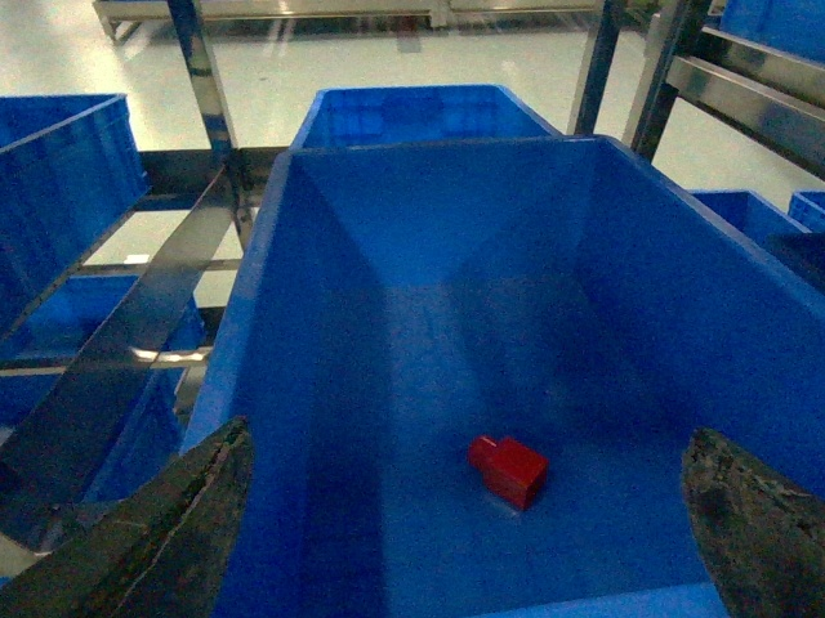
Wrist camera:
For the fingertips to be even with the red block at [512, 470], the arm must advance 19.2 centimeters.
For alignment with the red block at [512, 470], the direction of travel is right.
